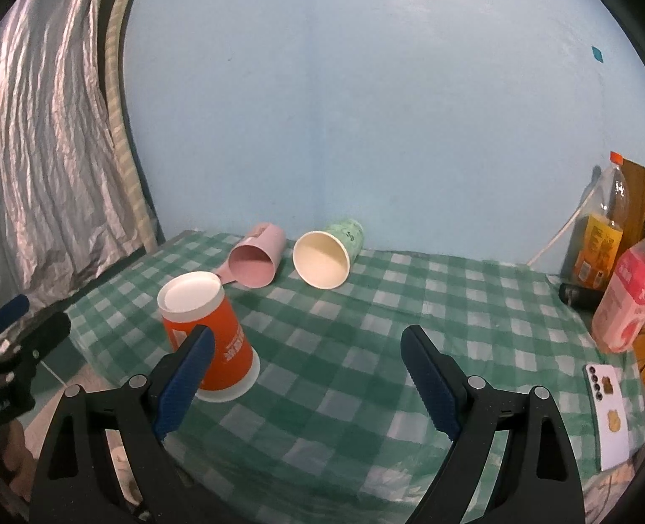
<question>For the log: distance between pixel (x=219, y=427) and pixel (x=354, y=203)? (Unit: inches)</question>
<answer>16.0</answer>
<question>How far from pixel (x=171, y=219) is pixel (x=238, y=406)? (Unit: inches)</question>
<answer>23.6</answer>
<question>does pixel (x=264, y=335) sit further than 9.5 inches away from the lens
Answer yes or no.</question>
<answer>Yes</answer>
<question>Quick one: pixel (x=171, y=219) nearer the lens than pixel (x=354, y=203)? Answer yes or no.</question>
<answer>No</answer>
<question>Please compute the straight-line distance between pixel (x=367, y=369) and pixel (x=228, y=104). (Unit: inches)</question>
<answer>20.6</answer>
<question>From this vantage point, how far off is pixel (x=228, y=104)? (Unit: inches)</question>
<answer>17.0</answer>
